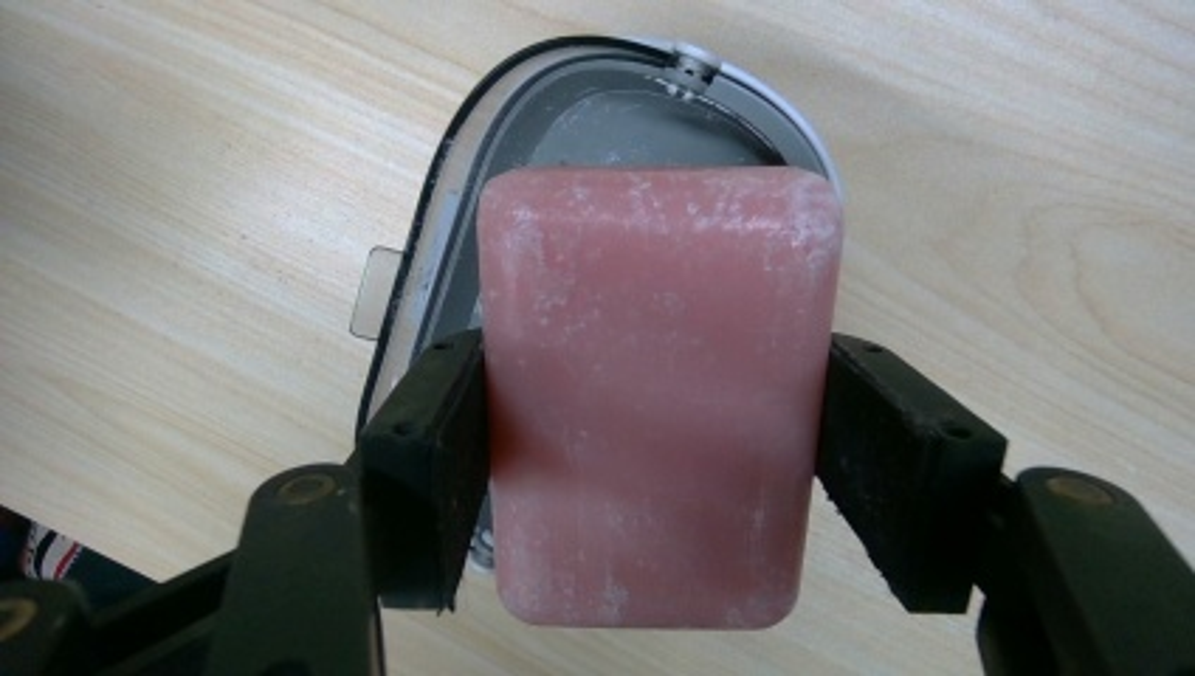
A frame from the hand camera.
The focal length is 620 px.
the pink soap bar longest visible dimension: 2.6 inches
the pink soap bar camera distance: 3.1 inches
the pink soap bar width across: 1.8 inches
